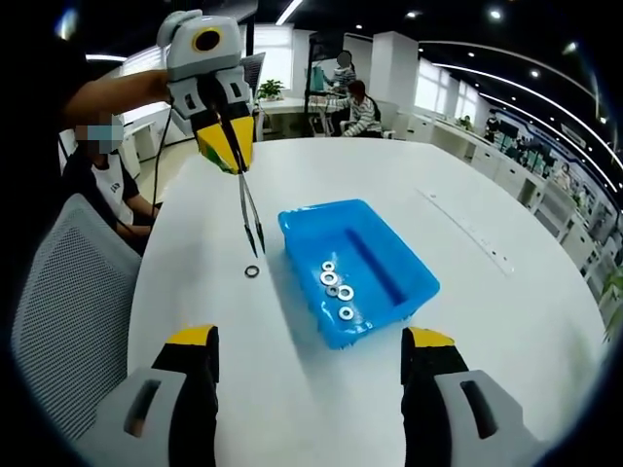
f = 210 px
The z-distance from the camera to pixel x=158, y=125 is 2.87 meters.
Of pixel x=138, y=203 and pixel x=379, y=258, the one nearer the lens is pixel x=379, y=258.
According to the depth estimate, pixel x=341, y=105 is 1.96 meters from the camera.
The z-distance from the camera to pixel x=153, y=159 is 2.89 meters.
